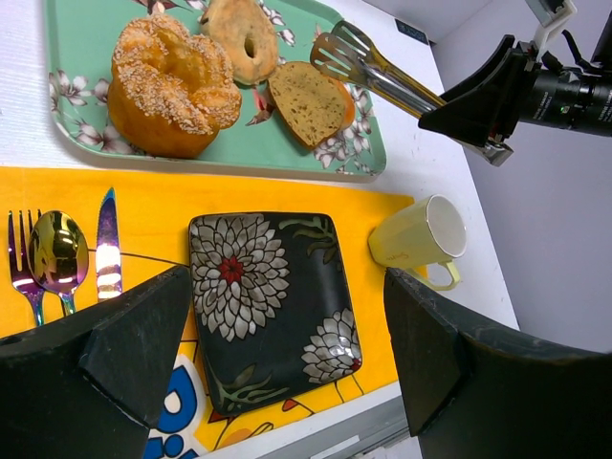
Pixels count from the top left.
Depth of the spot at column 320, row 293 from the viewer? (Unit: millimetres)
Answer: 449
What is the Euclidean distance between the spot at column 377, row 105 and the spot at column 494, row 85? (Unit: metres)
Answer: 0.286
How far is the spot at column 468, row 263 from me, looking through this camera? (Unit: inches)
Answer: 26.7
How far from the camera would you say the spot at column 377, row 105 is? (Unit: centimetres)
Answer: 65.5
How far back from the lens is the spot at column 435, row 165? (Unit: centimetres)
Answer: 71.0
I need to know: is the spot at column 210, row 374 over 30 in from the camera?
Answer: No.
